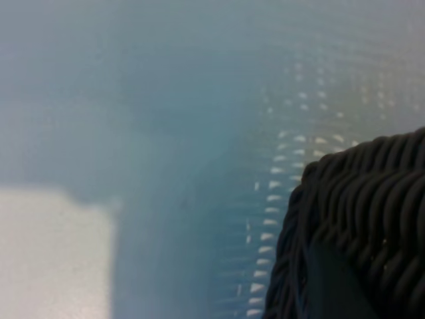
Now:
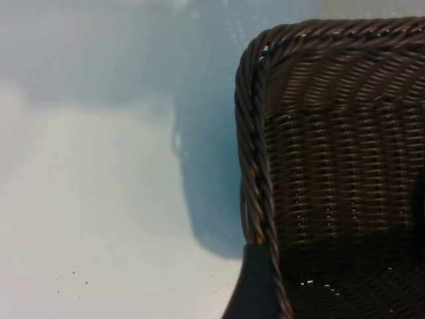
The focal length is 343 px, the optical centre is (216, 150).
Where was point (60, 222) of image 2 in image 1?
out of view
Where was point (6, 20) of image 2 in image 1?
out of view
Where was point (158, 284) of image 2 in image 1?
out of view
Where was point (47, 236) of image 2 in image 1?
out of view
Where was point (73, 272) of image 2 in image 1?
out of view
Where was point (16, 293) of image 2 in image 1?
out of view
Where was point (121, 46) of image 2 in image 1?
out of view
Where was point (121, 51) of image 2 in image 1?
out of view
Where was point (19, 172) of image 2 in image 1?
out of view
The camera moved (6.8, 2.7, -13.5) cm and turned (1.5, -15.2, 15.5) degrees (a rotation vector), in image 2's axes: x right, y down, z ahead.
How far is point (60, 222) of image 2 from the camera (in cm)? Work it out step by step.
In image 1: out of view, so can't triangulate
Depth by eye ~ 38.5 cm
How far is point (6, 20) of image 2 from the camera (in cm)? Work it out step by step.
In image 1: out of view, so can't triangulate
Depth by eye ~ 39.5 cm
